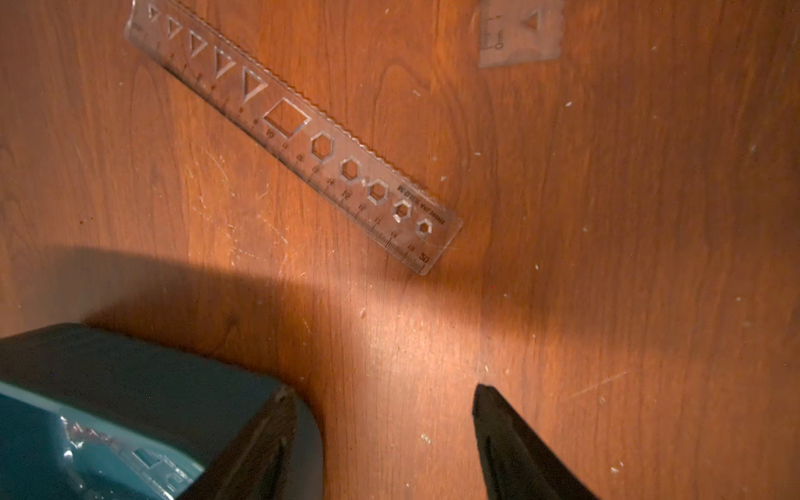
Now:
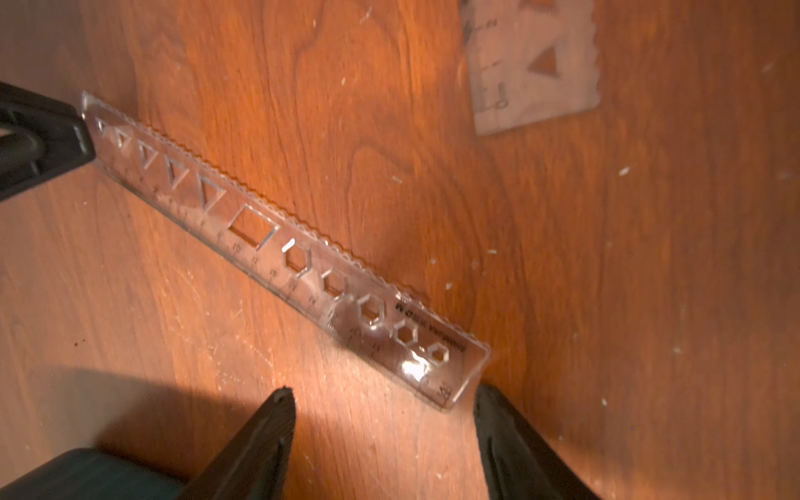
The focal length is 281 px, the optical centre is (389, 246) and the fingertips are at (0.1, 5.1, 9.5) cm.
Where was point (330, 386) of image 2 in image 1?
[336, 258]
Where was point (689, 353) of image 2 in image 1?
[591, 231]
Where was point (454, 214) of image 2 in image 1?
[454, 124]
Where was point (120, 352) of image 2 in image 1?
[132, 230]
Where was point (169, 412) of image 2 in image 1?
[175, 288]
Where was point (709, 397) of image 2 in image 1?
[599, 261]
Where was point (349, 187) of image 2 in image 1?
[378, 95]
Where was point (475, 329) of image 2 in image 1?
[457, 211]
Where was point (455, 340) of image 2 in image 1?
[438, 215]
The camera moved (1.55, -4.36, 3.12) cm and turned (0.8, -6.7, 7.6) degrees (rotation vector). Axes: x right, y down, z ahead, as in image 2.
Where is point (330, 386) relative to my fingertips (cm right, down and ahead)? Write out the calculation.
Match in image 1: (336, 258)
Lens distortion: small
Corrected for the turn = (336, 258) rotated by (-0.8, 6.7, -7.6) degrees = (372, 266)
Disparity in y = 266 - 386 = -120 px
Pixels from centre = 266 - 246 = 20 px
Depth = (focal length * move down - pixels from centre * move ahead) / disparity = (281 * (-4.36) - 20 * 3.12) / (-120) = (-1225.16 - 62.4) / (-120) = -1287.56 / (-120) = 10.7 cm
Right of the camera ≈ -2.3 cm
Down from the camera ≈ 5.0 cm
Offset = (right, down, depth) - fingertips = (-2.3, 5.0, 10.7) - (0.1, 5.1, 9.5) = (-2.4, -0.1, 1.2) cm
Between the fingers? maybe
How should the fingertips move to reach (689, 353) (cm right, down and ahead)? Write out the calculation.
Match in image 1: (591, 231)
Lens distortion: small
Corrected for the turn = (591, 231) rotated by (-0.8, 6.7, -7.6) degrees = (641, 202)
Disparity in y = 202 - 353 = -151 px
Pixels from centre = 202 - 246 = -44 px
Depth = (focal length * move down - pixels from centre * move ahead) / disparity = (281 * (-4.36) - (-44) * 3.12) / (-151) = (-1225.16 - (-137.28)) / (-151) = -1087.88 / (-151) = 7.2 cm
Right of the camera ≈ 7.8 cm
Down from the camera ≈ 2.6 cm
Offset = (right, down, depth) - fingertips = (7.8, 2.6, 7.2) - (0.1, 5.1, 9.5) = (7.7, -2.5, -2.3) cm
Between the fingers? no
